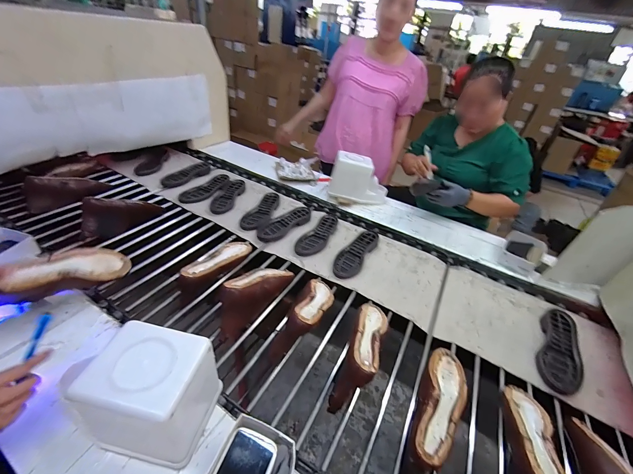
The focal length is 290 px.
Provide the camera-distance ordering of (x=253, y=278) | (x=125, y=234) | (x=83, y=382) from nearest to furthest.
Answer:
(x=83, y=382) → (x=253, y=278) → (x=125, y=234)

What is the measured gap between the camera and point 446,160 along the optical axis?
132.5cm

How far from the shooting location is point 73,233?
94.4 centimetres

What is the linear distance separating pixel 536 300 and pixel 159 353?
108.7cm

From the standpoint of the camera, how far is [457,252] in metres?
1.055

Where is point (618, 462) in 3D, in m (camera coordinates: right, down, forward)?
(0.536, 0.401, 0.508)

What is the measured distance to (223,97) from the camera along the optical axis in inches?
62.89

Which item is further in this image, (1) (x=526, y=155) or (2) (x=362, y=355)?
(1) (x=526, y=155)

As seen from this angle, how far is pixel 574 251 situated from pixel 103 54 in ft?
5.729

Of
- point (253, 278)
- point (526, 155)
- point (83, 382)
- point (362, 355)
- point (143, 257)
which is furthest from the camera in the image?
point (526, 155)

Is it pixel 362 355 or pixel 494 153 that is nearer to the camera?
pixel 362 355

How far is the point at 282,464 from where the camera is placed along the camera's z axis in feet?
1.424

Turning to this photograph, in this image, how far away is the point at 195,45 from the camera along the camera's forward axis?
1.325 m

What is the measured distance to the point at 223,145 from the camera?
5.631ft

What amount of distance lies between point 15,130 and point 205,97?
31.24 inches

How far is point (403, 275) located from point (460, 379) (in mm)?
401

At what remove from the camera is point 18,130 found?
0.952 m

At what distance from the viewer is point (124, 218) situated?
0.959 m

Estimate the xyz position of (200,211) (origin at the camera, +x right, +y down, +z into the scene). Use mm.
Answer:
(-461, -102, 1137)

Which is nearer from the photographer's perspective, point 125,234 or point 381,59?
point 125,234

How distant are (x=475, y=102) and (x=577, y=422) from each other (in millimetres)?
1053

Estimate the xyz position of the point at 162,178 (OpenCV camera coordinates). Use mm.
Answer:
(-704, -268, 1309)

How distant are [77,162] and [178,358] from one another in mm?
1169
